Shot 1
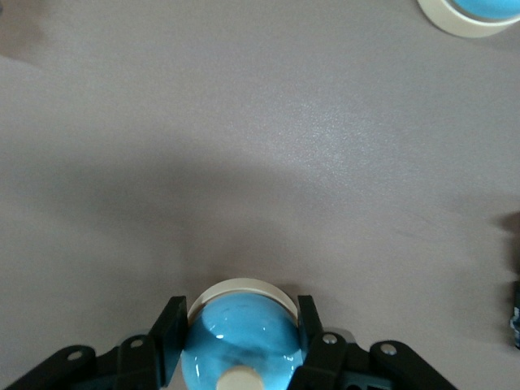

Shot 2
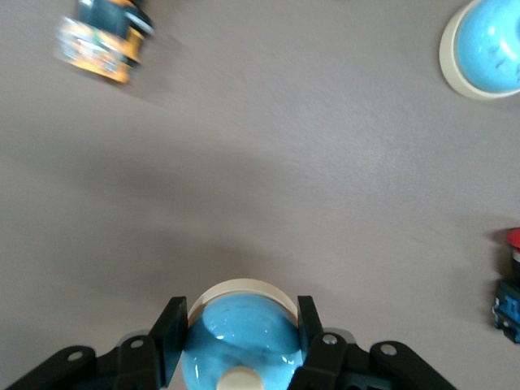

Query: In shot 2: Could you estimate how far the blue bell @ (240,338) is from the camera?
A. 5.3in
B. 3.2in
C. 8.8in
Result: A
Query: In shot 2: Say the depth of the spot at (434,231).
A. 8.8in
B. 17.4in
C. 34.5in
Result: A
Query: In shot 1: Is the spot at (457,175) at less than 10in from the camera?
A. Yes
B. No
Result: A
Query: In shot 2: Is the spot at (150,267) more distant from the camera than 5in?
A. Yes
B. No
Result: A
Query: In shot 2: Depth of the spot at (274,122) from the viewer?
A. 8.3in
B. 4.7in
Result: A
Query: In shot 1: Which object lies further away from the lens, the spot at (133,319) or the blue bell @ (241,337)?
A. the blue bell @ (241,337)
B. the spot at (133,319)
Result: B
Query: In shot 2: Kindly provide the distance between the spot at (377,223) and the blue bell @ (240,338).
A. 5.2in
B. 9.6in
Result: A
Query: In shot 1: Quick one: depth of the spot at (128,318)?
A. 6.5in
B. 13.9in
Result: A
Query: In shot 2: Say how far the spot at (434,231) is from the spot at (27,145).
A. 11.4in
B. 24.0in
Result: A
